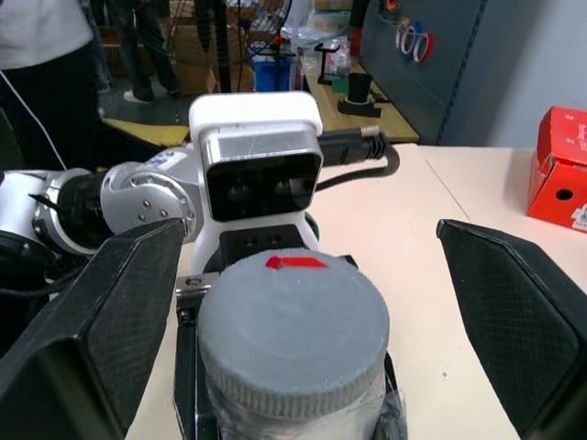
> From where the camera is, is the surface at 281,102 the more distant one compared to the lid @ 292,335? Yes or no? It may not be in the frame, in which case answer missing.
Yes
